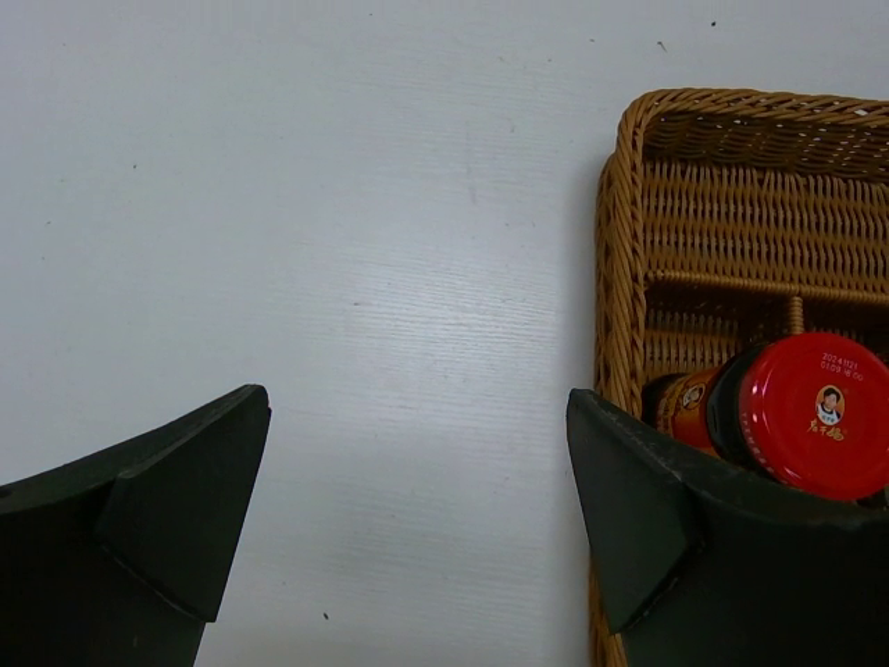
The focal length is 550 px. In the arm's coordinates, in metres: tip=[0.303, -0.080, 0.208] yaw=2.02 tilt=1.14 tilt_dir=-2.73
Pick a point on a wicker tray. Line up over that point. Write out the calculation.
Wicker tray: at (742, 232)
Where the gripper would land: (399, 445)
Error right in the picture ≈ 0.233 m
Error up in the picture ≈ 0.145 m
Picture right, in the arm's axes = (cos(yaw), sin(yaw)) = (cos(2.02), sin(2.02)) = (-0.434, 0.901)
Picture up, in the arm's axes = (-sin(yaw), cos(yaw)) = (-0.901, -0.434)
Move = error right * picture right + error up * picture up = 0.233 * (-0.434, 0.901) + 0.145 * (-0.901, -0.434) = (-0.232, 0.147) m
New position = tip + move = (0.303, -0.080) + (-0.232, 0.147) = (0.071, 0.067) m
Distance to move = sqrt((-0.232)^2 + 0.147^2) = 0.275 m
Already lined up (within 0.02 m)? 0.275 >= 0.02, so no
